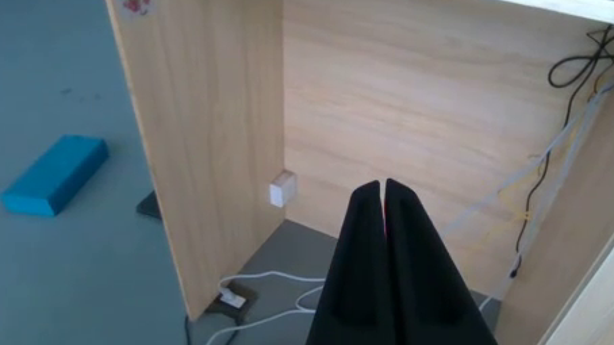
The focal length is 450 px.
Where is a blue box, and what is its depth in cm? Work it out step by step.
Pixel: (54, 175)
Edge pixels: (19, 213), (97, 138)
Size in the image = sqrt((97 - 19)^2 + (213 - 138)^2) = 108 px
Physical size ≈ 33.7 cm
Distance = focal length * physical size / size in the image = 450 * 33.7 / 108 = 140.4 cm
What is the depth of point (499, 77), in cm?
94.7
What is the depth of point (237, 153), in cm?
107.9
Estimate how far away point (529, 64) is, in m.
0.910
